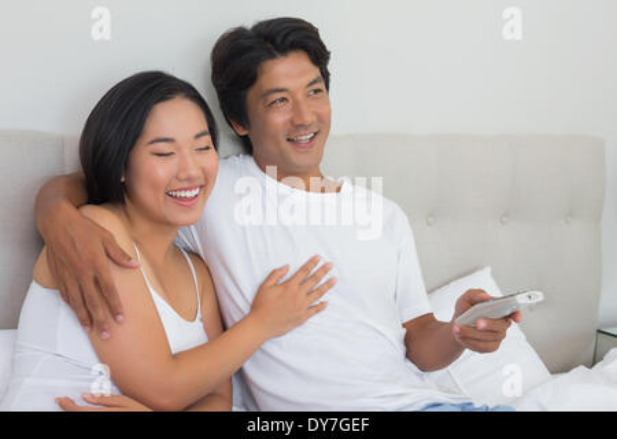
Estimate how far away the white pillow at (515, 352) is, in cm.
150.3
